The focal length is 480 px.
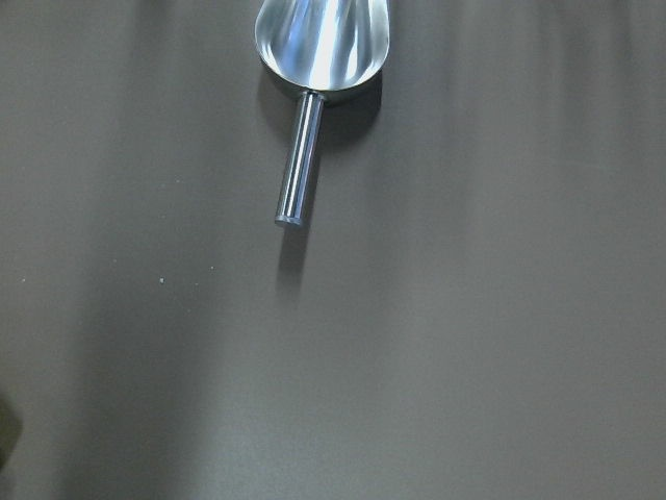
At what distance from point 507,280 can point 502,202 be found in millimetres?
61

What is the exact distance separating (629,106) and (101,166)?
1.379 ft

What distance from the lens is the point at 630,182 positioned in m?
0.386

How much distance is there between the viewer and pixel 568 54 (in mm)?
395

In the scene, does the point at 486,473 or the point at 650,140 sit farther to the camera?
the point at 650,140

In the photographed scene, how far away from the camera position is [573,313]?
37.1cm

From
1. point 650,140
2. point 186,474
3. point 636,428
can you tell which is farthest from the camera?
point 650,140

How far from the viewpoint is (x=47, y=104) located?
36.0 centimetres

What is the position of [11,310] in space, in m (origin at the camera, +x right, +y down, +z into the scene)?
(-0.230, 0.045, 0.342)

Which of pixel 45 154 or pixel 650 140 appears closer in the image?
pixel 45 154

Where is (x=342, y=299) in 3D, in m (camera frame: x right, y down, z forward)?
(0.006, 0.038, 0.360)

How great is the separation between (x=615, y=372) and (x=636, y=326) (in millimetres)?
40

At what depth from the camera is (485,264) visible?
37.1cm

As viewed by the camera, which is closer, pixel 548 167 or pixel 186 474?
pixel 186 474

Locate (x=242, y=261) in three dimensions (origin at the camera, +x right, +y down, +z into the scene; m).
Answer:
(-0.068, 0.010, 0.358)

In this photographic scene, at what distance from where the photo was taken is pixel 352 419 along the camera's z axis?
35.1 centimetres

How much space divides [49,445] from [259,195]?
0.752 feet

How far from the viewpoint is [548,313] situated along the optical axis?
0.370 metres

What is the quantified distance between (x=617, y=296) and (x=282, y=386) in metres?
0.268

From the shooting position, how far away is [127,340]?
0.346 metres

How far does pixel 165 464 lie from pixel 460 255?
262mm

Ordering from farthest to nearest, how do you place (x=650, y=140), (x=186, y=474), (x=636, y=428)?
(x=650, y=140) > (x=636, y=428) > (x=186, y=474)

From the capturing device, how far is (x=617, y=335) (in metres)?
0.371
